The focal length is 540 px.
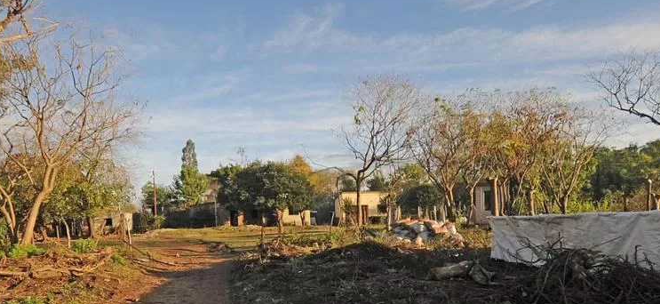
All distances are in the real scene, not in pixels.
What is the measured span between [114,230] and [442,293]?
32.9 meters

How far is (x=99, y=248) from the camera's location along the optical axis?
1692 cm

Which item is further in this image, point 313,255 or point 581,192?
point 581,192

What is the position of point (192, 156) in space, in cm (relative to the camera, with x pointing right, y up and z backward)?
(-1767, -62, -7080)

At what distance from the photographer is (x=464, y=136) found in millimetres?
25042

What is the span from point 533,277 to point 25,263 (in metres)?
10.6

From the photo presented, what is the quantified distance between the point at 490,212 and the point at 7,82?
23.5m

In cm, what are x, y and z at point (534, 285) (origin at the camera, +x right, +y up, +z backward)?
(300, -196, -774)

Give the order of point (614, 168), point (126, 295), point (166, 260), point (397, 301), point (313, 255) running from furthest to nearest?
1. point (614, 168)
2. point (166, 260)
3. point (313, 255)
4. point (126, 295)
5. point (397, 301)

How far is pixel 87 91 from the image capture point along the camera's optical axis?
56.5 ft

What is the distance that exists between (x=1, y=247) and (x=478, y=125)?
60.7 feet

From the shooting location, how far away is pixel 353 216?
27.0m

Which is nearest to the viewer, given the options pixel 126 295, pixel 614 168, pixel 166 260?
pixel 126 295

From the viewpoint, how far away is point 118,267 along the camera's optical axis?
47.8 ft

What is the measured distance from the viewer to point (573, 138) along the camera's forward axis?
2357 centimetres

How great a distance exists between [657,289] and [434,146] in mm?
19607

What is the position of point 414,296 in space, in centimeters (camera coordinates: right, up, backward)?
(132, -224, -832)

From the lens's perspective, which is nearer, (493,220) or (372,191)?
(493,220)

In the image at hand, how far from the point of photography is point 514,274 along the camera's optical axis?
33.7 ft

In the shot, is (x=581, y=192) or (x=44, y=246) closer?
(x=44, y=246)

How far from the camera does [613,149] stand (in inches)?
1559

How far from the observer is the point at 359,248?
49.1 feet

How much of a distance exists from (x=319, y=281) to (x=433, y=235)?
925 centimetres
